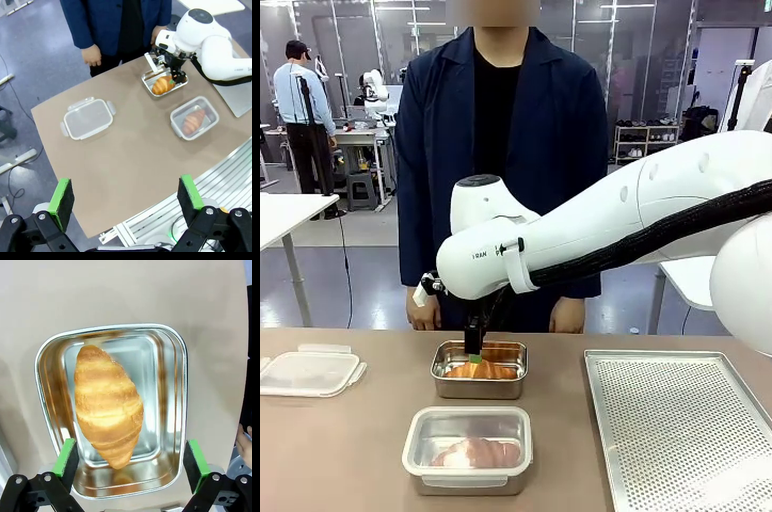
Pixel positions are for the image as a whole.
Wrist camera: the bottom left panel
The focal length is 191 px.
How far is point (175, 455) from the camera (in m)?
0.20
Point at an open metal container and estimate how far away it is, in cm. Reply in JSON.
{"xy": [183, 392], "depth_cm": 16.6}
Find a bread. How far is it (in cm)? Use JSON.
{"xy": [107, 404], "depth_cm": 16.7}
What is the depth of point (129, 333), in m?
0.18
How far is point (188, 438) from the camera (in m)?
0.26
